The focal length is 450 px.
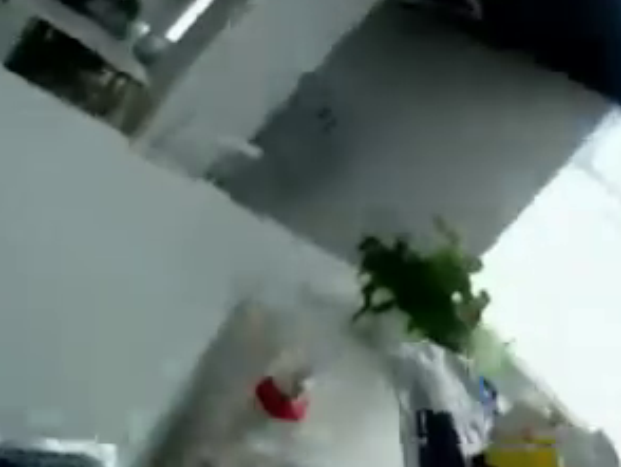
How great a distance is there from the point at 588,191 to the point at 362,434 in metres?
2.304

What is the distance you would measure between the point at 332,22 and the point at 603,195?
210.7 centimetres

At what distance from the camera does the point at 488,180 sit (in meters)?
2.666

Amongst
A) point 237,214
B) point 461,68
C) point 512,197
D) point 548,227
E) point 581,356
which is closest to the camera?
point 237,214

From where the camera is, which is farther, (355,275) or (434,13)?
(434,13)

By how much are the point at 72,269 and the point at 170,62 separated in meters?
2.745

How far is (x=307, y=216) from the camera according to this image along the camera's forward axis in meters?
3.393

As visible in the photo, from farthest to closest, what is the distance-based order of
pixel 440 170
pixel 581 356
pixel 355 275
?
1. pixel 440 170
2. pixel 581 356
3. pixel 355 275

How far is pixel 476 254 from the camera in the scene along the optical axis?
2541 millimetres

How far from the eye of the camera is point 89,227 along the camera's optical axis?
0.584 metres

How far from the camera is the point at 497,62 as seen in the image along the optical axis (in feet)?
9.736

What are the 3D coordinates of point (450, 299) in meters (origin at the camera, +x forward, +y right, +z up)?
(0.989, 0.321, -0.148)

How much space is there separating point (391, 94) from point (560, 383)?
7.954 ft

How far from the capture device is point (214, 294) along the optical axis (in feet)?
2.290

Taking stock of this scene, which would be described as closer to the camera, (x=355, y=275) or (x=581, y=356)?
(x=355, y=275)

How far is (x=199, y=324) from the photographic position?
0.585m

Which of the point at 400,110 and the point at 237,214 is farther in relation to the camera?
the point at 400,110

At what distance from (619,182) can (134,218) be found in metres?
2.527

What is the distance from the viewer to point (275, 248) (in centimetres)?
122.8

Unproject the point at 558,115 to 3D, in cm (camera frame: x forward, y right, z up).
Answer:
(254.3, 155.4, 83.2)

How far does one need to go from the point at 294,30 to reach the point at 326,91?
3.132ft

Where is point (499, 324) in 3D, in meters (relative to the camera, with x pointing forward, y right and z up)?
(2.300, 1.043, -0.494)

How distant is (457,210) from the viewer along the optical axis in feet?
8.914
